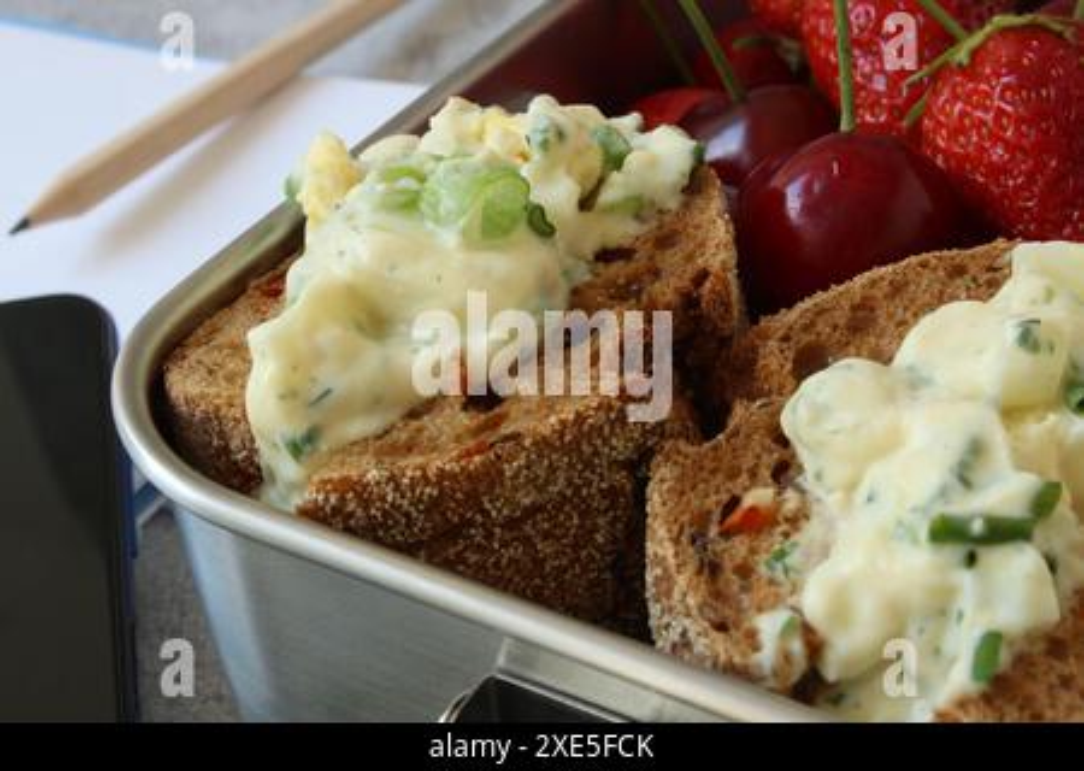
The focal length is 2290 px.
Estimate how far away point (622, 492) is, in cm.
26.3
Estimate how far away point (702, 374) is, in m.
0.278
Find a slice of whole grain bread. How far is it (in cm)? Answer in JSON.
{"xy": [492, 454], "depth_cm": 25.4}
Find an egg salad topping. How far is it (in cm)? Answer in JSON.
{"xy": [439, 256], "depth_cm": 26.2}
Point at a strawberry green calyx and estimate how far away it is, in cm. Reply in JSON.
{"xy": [986, 34], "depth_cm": 30.1}
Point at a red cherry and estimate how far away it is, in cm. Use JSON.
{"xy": [839, 215], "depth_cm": 29.0}
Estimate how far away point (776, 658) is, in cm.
23.7
